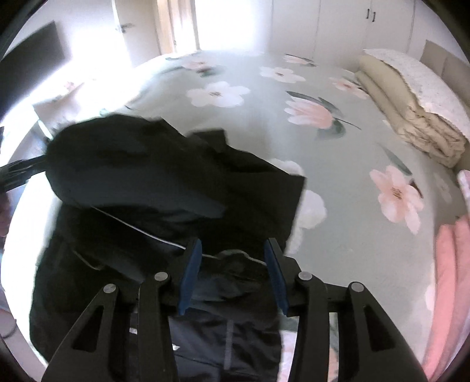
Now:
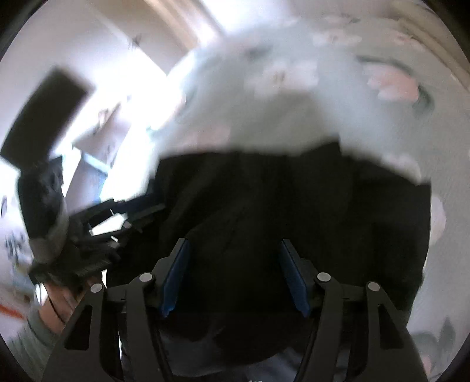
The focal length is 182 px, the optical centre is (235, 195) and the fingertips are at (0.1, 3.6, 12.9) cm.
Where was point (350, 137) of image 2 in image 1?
[246, 143]
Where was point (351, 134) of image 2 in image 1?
[248, 141]
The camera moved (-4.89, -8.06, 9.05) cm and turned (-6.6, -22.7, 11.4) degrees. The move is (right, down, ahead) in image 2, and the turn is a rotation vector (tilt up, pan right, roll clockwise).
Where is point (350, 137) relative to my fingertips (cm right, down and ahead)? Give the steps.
Same point in image 1: (246, 143)
Lens distortion: too large to triangulate
Estimated depth: about 24.9 cm
Right of the camera: about 19.2 cm
Down from the camera: about -9.8 cm
Offset = (right, down, depth) - fingertips = (19.2, -9.8, 24.9) - (0.1, 3.6, 12.9) = (19.1, -13.4, 12.0) cm
Between the fingers? no
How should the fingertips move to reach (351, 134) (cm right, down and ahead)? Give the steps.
Same point in image 1: (248, 141)
Lens distortion: too large to triangulate
Estimated depth: about 25.0 cm
Right of the camera: about 19.7 cm
Down from the camera: about -10.4 cm
Offset = (right, down, depth) - fingertips = (19.7, -10.4, 25.0) - (0.1, 3.6, 12.9) = (19.6, -14.0, 12.1) cm
Between the fingers? no
